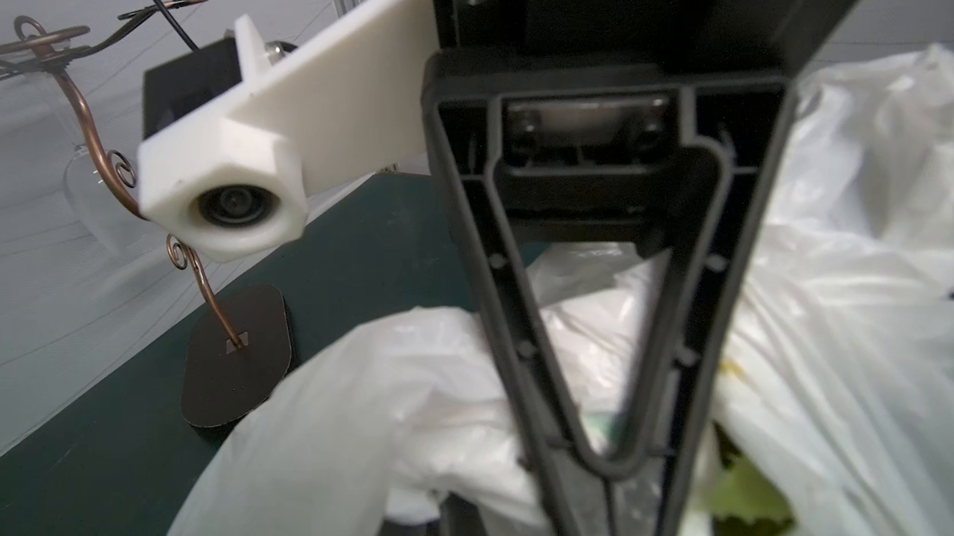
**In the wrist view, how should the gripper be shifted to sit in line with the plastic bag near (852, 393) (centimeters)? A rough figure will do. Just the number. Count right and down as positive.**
[6, -4]

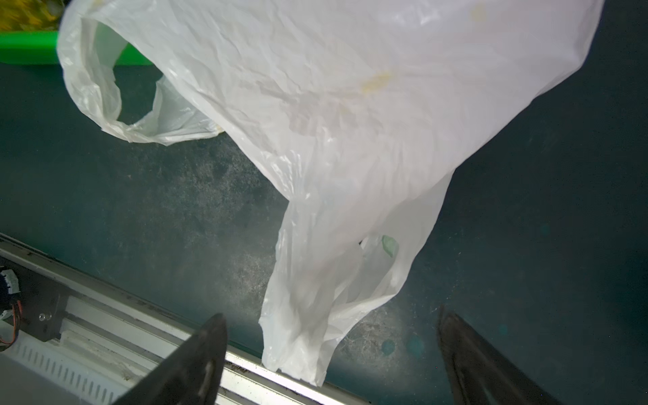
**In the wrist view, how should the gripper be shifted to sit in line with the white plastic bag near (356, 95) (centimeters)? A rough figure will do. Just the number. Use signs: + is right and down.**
[1, -8]

